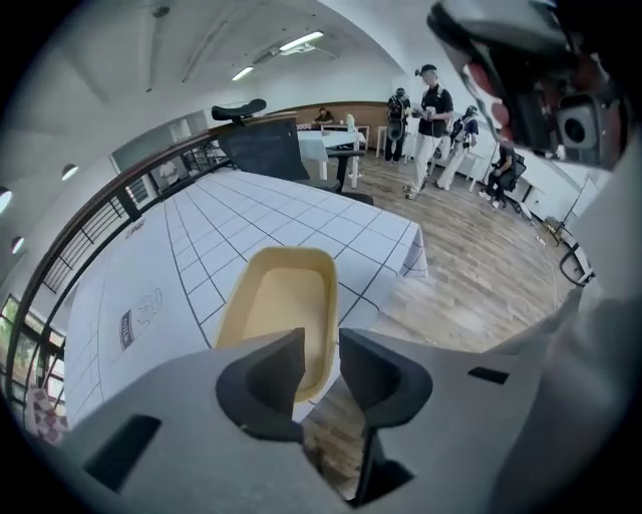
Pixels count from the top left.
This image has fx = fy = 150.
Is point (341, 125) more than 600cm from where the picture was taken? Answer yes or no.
No.
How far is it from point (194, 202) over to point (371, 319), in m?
0.649
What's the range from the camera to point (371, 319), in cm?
17.4
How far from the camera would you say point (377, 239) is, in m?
0.264
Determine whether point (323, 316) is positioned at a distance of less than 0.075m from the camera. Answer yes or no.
No.
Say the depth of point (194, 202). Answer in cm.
44.3
